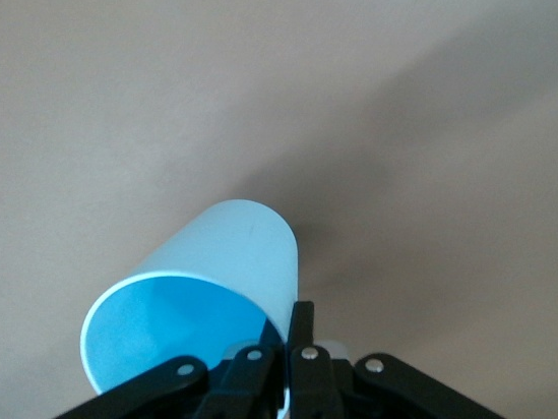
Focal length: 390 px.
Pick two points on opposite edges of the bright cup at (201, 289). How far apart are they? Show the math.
Actual size: about 8.6 cm
Edges: (81, 333), (295, 256)
Size in pixels = sqrt((295 - 81)^2 + (333 - 256)^2) = 227 px
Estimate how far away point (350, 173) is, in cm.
36.0
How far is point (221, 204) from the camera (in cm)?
19.3
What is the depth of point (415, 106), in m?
0.332
